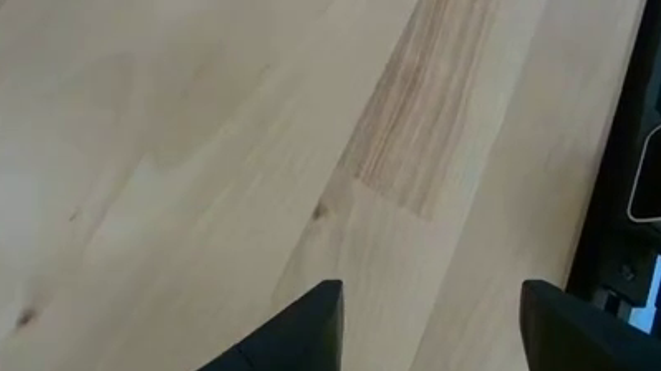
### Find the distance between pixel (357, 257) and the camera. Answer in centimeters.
Somewhere near 15.9 centimeters.

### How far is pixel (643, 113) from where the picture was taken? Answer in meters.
Roughly 0.210 meters from the viewpoint.

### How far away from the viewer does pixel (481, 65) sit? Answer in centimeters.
Around 19.2 centimeters.

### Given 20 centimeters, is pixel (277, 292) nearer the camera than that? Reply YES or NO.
YES

